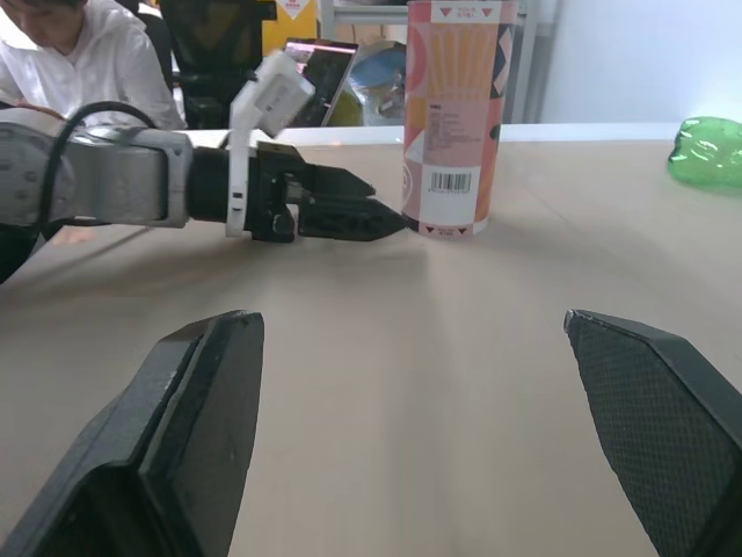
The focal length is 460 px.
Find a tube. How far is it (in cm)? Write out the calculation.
Location: (457, 116)
Endpoints: (404, 115), (500, 120)
Size in the image = sqrt((500 - 404)^2 + (120 - 115)^2) = 96 px
Real size: about 6.6 cm
Distance = focal length * real size / size in the image = 460 * 6.6 / 96 = 31.6 cm
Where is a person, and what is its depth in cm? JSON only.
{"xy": [58, 58], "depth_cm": 111.5}
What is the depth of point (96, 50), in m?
1.137
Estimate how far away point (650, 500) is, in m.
0.073
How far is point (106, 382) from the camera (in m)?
0.201
